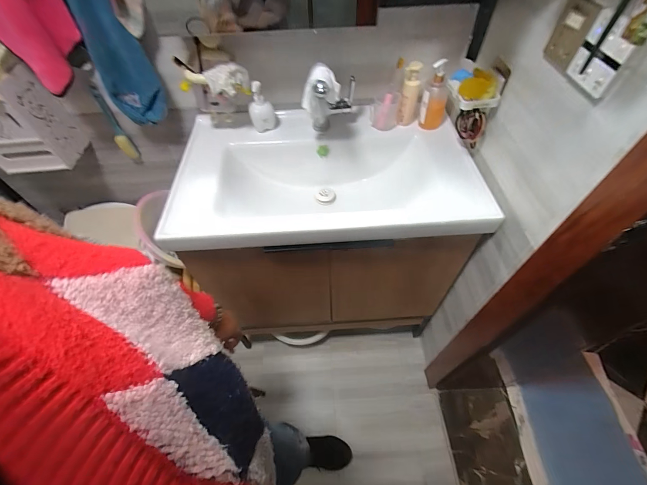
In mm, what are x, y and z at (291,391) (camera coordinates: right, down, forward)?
(-135, 637, 1287)

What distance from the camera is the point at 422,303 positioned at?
3.483ft

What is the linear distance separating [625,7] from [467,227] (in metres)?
0.428

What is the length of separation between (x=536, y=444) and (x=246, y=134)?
150.8 cm

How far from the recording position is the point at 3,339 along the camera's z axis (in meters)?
0.164

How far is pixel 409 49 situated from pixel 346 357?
1187 millimetres

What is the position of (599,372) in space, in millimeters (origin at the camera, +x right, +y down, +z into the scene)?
(1183, 557, 1289)

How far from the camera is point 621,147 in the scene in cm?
40.4

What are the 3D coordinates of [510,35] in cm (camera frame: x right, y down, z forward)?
(41.6, -46.0, 66.7)

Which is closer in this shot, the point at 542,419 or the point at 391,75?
the point at 391,75

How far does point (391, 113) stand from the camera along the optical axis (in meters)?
0.916

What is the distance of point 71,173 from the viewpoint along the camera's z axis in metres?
1.146

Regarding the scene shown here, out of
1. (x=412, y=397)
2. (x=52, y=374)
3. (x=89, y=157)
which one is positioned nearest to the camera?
(x=52, y=374)

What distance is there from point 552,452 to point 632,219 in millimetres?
1144

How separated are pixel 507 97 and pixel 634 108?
300 mm

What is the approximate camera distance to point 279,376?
1.312 meters

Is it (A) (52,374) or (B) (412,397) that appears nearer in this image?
(A) (52,374)

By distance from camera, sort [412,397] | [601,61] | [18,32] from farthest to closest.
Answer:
[412,397] > [18,32] > [601,61]

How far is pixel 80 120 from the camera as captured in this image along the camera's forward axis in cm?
99.5

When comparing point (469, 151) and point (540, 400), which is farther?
point (540, 400)

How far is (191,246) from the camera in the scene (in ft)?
2.311

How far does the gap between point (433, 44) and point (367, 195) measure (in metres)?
0.475

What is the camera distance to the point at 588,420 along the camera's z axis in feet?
3.661
